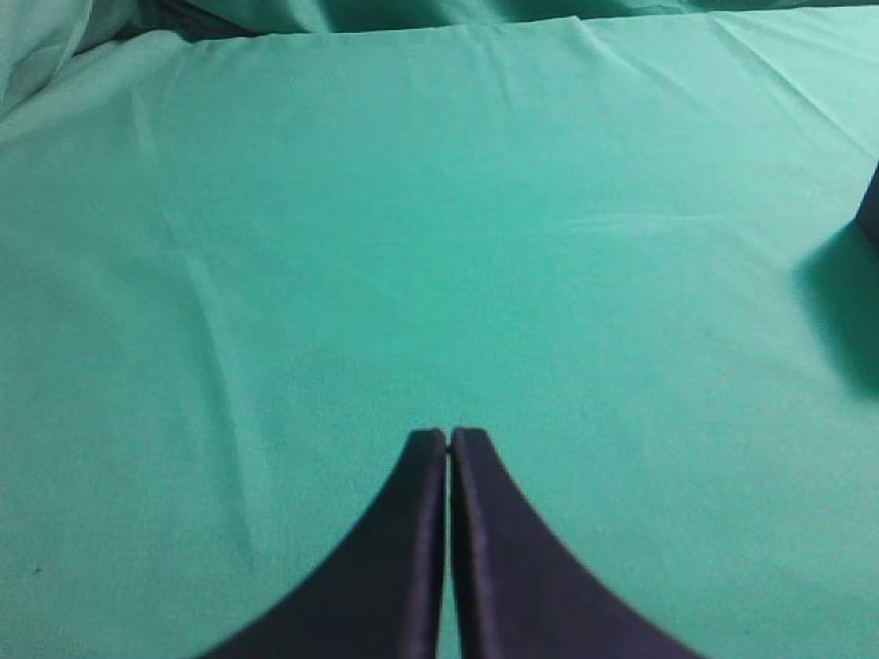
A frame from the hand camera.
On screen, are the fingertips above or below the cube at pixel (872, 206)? The fingertips appear below the cube at pixel (872, 206) in the 2D image.
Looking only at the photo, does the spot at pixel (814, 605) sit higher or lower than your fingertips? In the photo, the spot at pixel (814, 605) appears lower than the fingertips.
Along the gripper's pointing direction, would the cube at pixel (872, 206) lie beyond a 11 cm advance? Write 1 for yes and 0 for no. 1
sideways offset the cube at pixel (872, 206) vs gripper Centering the tool tip on the cube at pixel (872, 206) calls for a sideways translation of 22.9 cm right.
